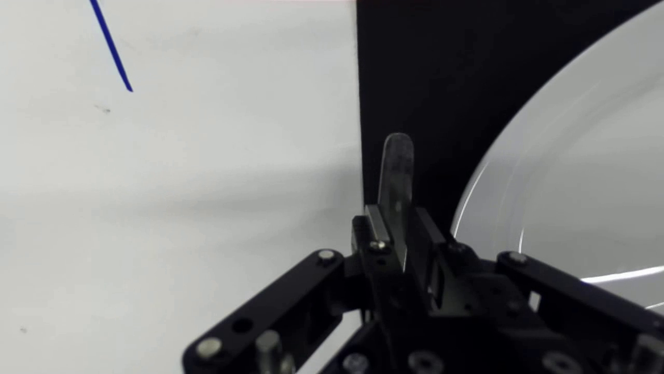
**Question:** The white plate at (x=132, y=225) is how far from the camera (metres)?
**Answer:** 0.198 m

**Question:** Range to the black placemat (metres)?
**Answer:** 0.161 m

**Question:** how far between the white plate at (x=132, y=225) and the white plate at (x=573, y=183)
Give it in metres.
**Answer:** 0.237 m

